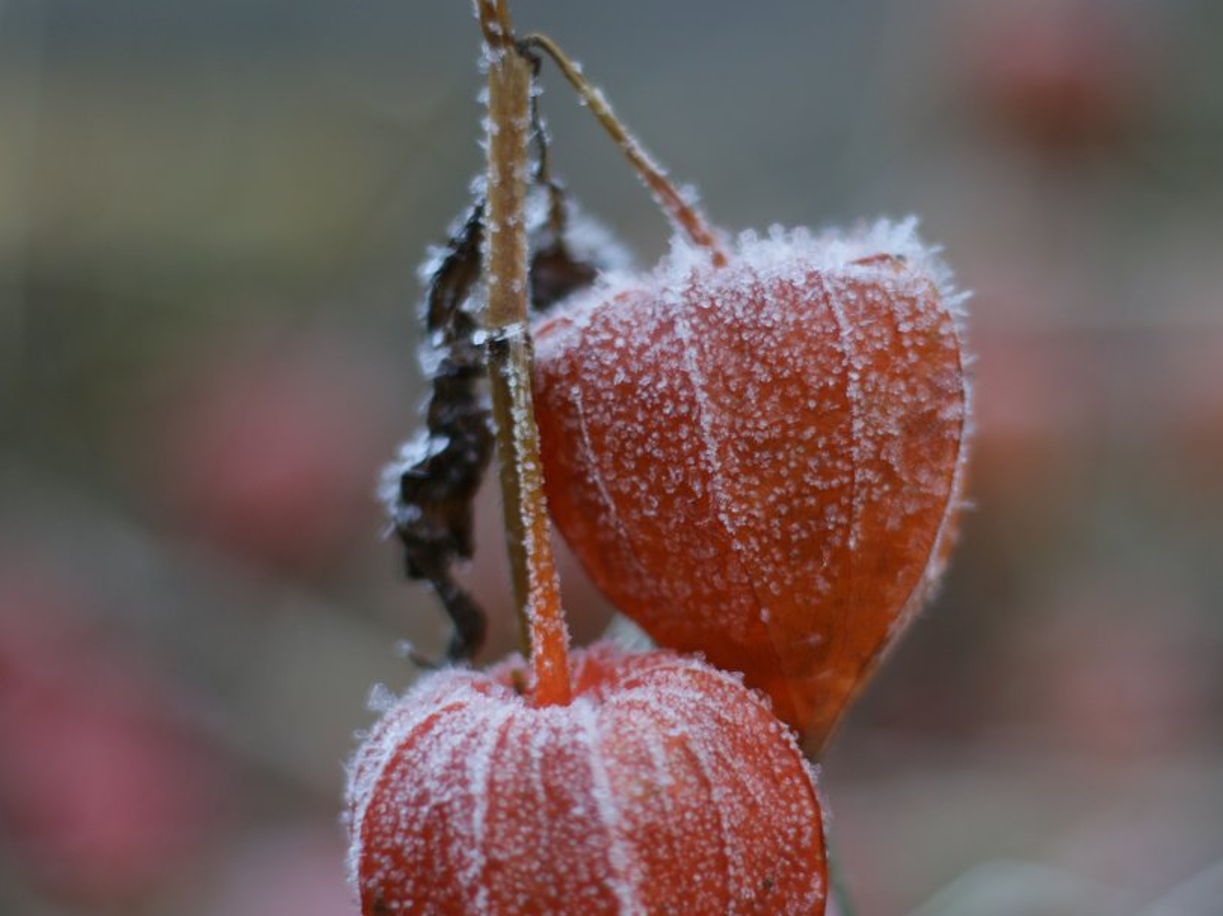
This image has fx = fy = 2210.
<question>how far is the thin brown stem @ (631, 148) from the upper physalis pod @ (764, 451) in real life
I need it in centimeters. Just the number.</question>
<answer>3.3</answer>
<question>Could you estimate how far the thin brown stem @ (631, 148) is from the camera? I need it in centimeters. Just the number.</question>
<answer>21.3</answer>
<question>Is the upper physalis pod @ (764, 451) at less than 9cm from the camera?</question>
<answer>no</answer>
